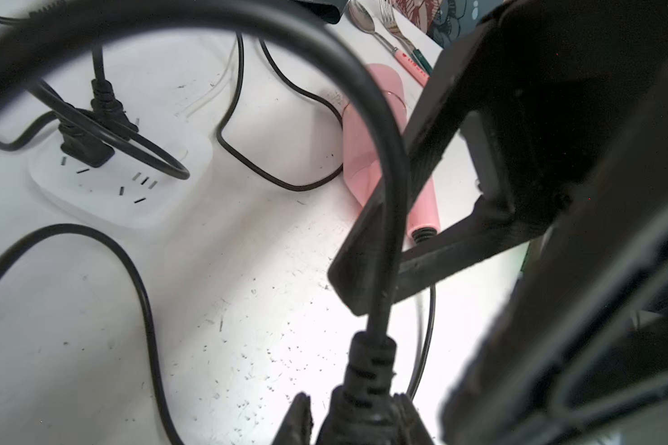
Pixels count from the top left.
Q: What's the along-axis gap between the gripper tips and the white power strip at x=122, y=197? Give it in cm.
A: Still 13.8 cm.
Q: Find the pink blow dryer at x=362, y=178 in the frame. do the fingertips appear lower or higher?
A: The fingertips are lower in the frame.
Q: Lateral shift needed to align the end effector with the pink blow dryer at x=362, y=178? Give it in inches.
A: About 0.4 in right.
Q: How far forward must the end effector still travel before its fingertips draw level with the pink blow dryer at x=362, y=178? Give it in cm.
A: 19.6 cm ahead.
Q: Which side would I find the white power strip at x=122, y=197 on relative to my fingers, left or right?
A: Left!
